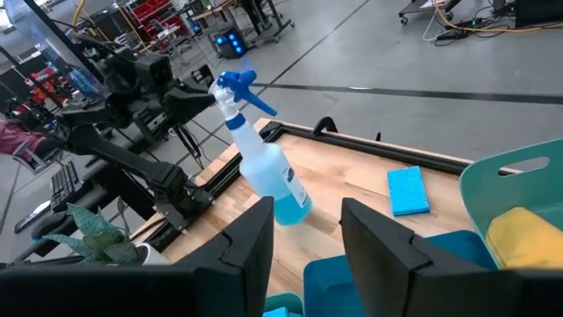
The gripper should point straight at the cloth located at <524, 239>. How far must it move in each in-plane direction in centimetres? No need to be exact. Digits only. Count right and up as positive.
[33, -19]

Need to know: does aligning with the small green basket located at <495, 193> require a leftward move of the jaws?
nope

Work out how far the gripper fingertips are from the spray bottle. Use centimetres. No need to be exact. Digits only.
38

How far ahead of the fingertips is the small green basket located at <495, 193>, measured along the gripper's pointing direction in centimetres? No need to be exact. Digits only.
28

How much further along its pointing direction must the tool tip go to reach the level of the cloth located at <524, 239> in centimetres? No need to be exact. Digits only.
24

